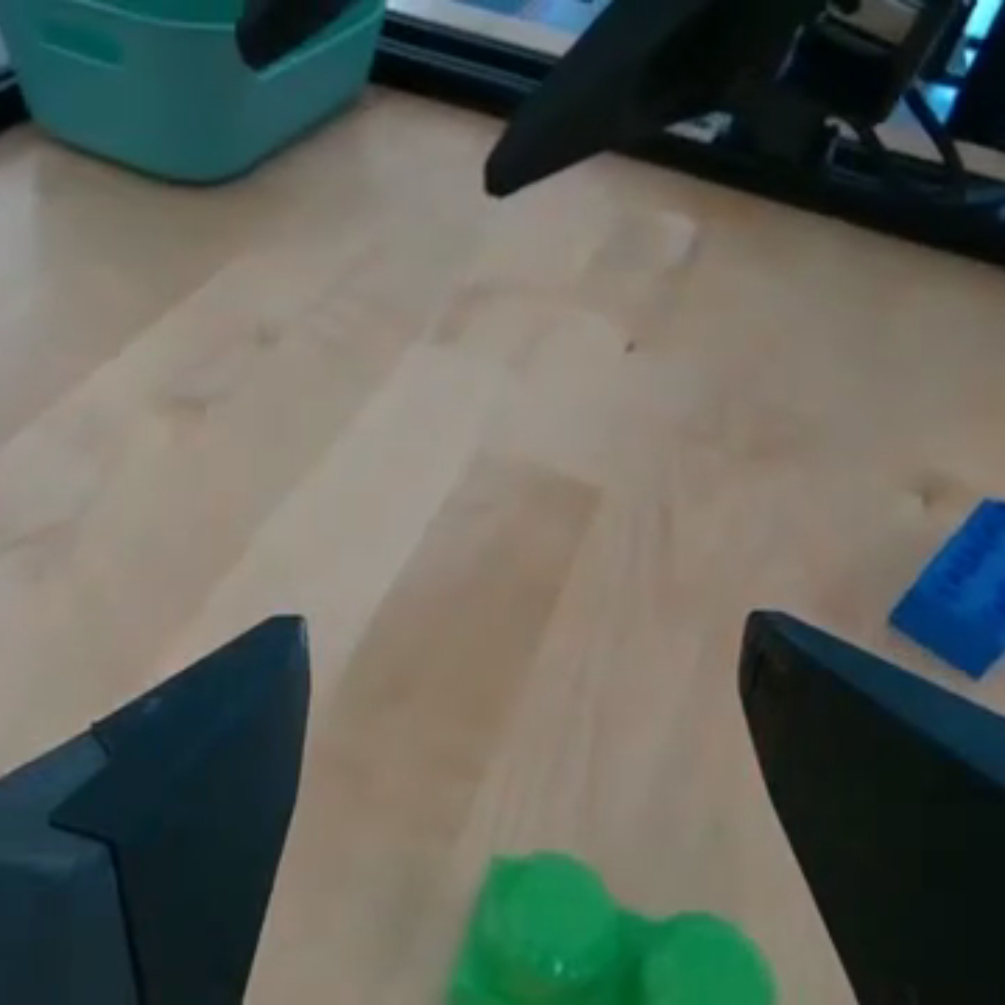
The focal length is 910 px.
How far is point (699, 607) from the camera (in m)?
0.287
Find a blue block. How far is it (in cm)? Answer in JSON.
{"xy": [978, 590], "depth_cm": 28.2}
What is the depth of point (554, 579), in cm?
28.8
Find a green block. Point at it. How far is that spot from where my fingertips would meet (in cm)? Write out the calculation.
Where the fingertips would meet: pixel (521, 670), depth ≈ 11.0 cm
Green block: pixel (556, 950), depth ≈ 17.2 cm
Forward = object depth - fingertip depth = 17.2 - 11.0 = 6.2 cm
Right of the fingertips ≈ 1.3 cm
Down from the fingertips ≈ 6.5 cm
Total distance = sqrt(forward^2 + right^2 + down^2) = sqrt(6.2^2 + 1.3^2 + 6.5^2) = 9.1 cm
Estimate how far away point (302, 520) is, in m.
0.292
